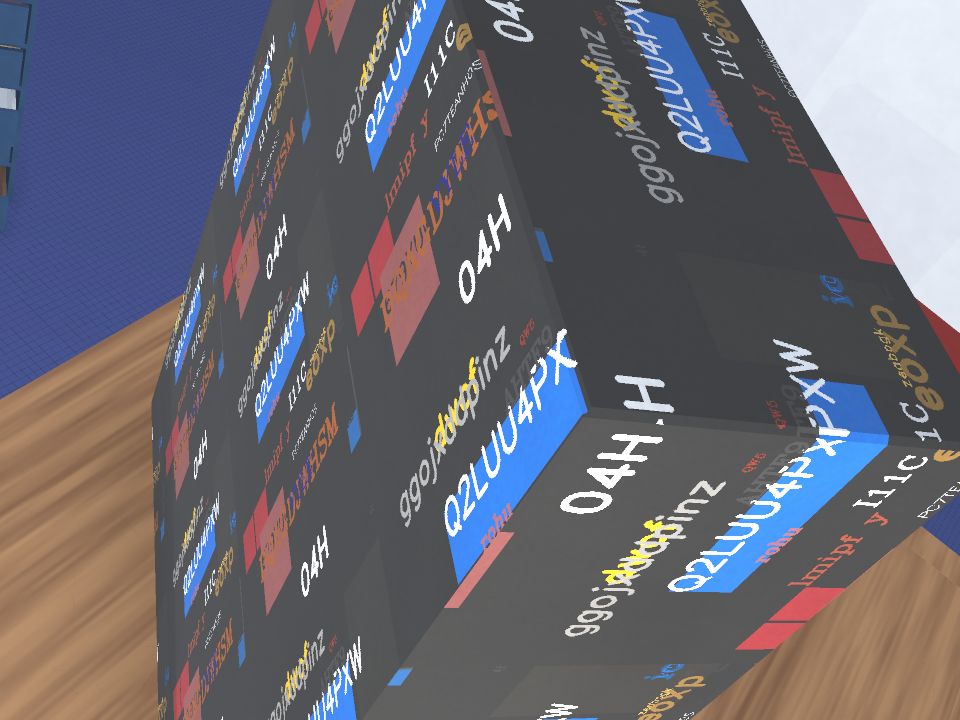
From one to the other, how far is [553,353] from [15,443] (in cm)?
26.4

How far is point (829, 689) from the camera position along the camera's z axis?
0.400 metres

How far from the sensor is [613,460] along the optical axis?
121 millimetres

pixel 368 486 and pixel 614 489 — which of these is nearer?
pixel 614 489

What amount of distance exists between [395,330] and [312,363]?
0.042 m

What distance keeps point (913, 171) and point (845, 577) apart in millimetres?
2889

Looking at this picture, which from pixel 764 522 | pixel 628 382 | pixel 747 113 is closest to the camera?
pixel 628 382

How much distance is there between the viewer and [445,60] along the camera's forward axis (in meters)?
0.158

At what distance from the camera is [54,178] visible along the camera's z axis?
257.3cm

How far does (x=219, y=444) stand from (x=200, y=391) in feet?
0.104

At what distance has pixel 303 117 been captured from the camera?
0.226m

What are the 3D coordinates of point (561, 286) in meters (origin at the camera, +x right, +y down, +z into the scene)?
(0.009, -0.008, 0.125)

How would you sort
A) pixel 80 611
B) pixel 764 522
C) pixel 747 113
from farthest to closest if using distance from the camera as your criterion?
pixel 80 611
pixel 747 113
pixel 764 522

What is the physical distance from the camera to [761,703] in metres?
0.384

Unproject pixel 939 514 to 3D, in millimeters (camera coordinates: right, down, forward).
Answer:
(1221, 411, 3023)

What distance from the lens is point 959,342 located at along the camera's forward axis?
60.41 inches

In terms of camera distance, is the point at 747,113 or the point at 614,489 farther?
the point at 747,113

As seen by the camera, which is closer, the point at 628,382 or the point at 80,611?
the point at 628,382

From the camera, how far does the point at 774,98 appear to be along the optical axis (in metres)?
0.176

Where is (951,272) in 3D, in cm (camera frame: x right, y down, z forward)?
(120.4, -22.3, 290.5)

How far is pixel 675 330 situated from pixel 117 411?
271mm

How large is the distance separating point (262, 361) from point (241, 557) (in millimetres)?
41

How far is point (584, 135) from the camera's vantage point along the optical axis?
0.483 ft
